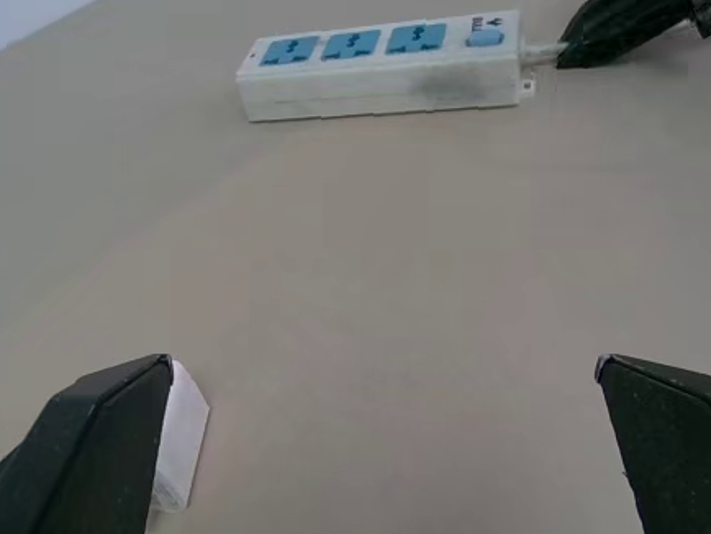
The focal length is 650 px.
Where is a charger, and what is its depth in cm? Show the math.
Location: (185, 441)
Opposite edges: (170, 511), (192, 378)
Size in pixels = √((192 - 170)² + (511 - 378)²) = 135 px
Actual size ≈ 4.9 cm
Distance from the camera = focal length × actual size / size in pixels = 650 × 4.9 / 135 = 23.6 cm
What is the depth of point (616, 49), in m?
0.361
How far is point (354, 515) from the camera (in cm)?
22.4
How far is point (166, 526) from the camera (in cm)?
23.9
